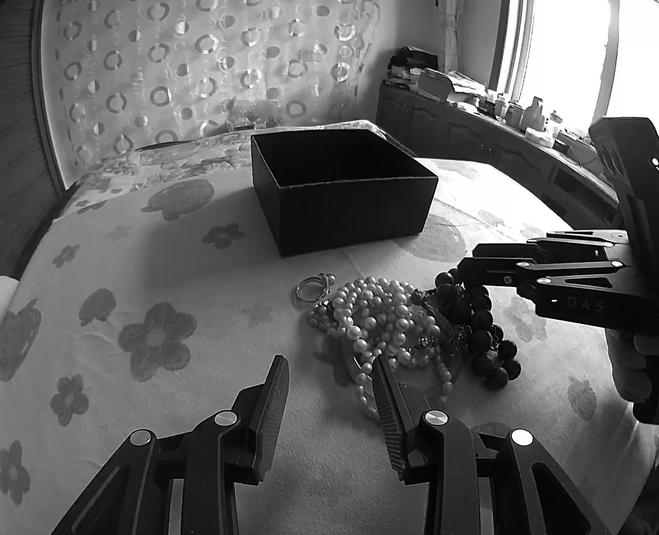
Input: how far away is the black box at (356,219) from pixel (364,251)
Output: About 2.8cm, straight-line.
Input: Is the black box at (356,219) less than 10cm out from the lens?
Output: No.
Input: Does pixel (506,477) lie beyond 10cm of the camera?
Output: No.
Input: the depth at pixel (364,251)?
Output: Looks like 22.4cm.
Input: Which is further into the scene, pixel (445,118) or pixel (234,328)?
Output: Pixel (445,118) is deeper.
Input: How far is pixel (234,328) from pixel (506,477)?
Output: My estimate is 15.4cm.
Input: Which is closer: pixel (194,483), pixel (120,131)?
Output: Pixel (194,483), it seems.
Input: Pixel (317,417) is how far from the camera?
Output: It's 12.8cm away.
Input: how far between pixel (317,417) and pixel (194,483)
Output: Around 8.9cm.
